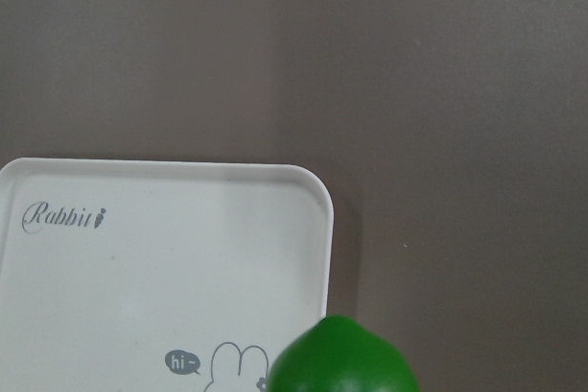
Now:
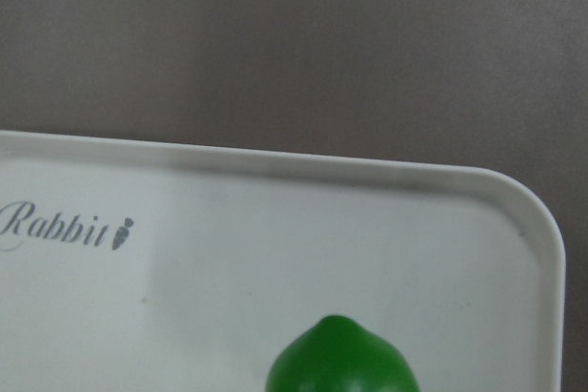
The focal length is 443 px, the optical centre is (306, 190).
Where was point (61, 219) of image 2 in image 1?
[64, 211]
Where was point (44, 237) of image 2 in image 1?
[55, 223]
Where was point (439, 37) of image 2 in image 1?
[281, 83]
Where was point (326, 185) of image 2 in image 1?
[215, 181]
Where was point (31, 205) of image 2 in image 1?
[46, 203]
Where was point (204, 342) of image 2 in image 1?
[148, 280]
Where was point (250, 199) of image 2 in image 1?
[172, 192]
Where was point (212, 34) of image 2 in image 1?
[149, 87]
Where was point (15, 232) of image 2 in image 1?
[37, 221]
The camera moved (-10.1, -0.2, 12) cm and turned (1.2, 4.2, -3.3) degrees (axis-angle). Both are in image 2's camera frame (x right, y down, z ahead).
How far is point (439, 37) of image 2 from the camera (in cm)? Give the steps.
Match in image 1: (281, 83)
Lens distortion: small
Without the rotation = (281, 83) rotated by (-1.2, -4.2, 3.3) degrees = (254, 90)
Disparity in x = 254 − 439 = -185 px
Pixels from centre = 254 − 306 = -52 px
Depth = (focal length × move right − pixels from centre × move ahead) / disparity = (443 × (-10.1) − (-52) × 12) / (-185) = (-4474.3 − (-624)) / (-185) = -3850.3 / (-185) = 20.8 cm
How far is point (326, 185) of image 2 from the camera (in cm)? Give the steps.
Match in image 1: (215, 181)
Lens distortion: small
Without the rotation = (215, 181) rotated by (-1.2, -4.2, 3.3) degrees = (181, 184)
Disparity in x = 181 − 326 = -145 px
Pixels from centre = 181 − 306 = -125 px
Depth = (focal length × move right − pixels from centre × move ahead) / disparity = (443 × (-10.1) − (-125) × 12) / (-145) = (-4474.3 − (-1500)) / (-145) = -2974.3 / (-145) = 20.5 cm
